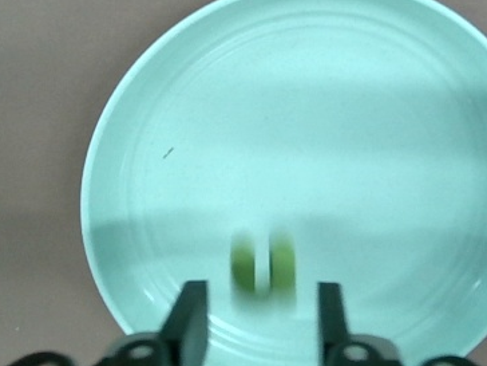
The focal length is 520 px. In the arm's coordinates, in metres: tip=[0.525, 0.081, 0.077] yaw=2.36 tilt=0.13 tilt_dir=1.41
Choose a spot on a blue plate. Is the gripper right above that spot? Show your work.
Blue plate: pixel (332, 113)
Where the gripper would land: (261, 219)
Offset right in the picture ≈ 0.033 m
Offset up in the picture ≈ 0.049 m
Picture right, in the arm's axes = (cos(yaw), sin(yaw)) = (cos(2.36), sin(2.36)) = (-0.710, 0.704)
Picture up, in the arm's axes = (-sin(yaw), cos(yaw)) = (-0.704, -0.710)
Move = offset right × picture right + offset up × picture up = 0.033 × (-0.710, 0.704) + 0.049 × (-0.704, -0.710) = (-0.058, -0.012) m
New position = tip + move = (0.525, 0.081) + (-0.058, -0.012) = (0.467, 0.069) m
Length of the move = √((-0.058)² + (-0.012)²) = 0.059 m
Lined up (within 0.02 m)? 0.059 ≥ 0.02, so no
